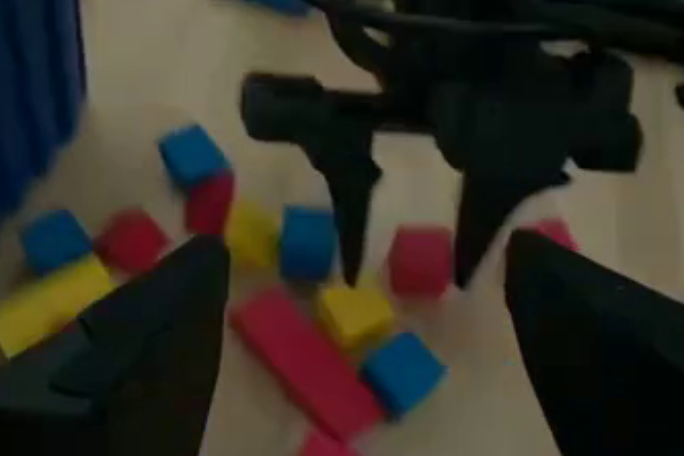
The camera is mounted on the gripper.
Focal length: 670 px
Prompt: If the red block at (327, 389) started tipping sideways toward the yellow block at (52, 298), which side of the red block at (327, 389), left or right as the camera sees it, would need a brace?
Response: left

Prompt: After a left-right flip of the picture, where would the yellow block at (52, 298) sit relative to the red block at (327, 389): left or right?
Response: right

